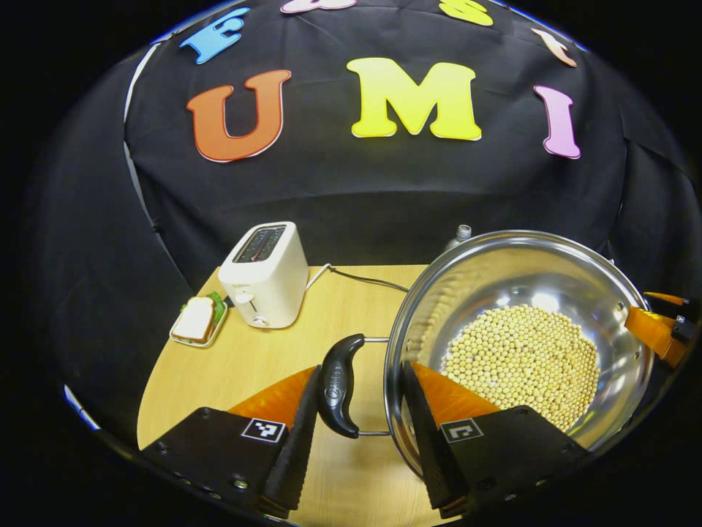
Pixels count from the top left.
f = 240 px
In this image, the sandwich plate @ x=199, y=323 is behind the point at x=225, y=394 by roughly 102 mm.
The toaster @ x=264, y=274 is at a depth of 367 mm.
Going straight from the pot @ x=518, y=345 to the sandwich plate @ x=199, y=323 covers 551 mm.
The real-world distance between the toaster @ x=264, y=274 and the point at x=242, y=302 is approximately 66 mm.
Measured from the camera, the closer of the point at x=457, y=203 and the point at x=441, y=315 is the point at x=441, y=315.
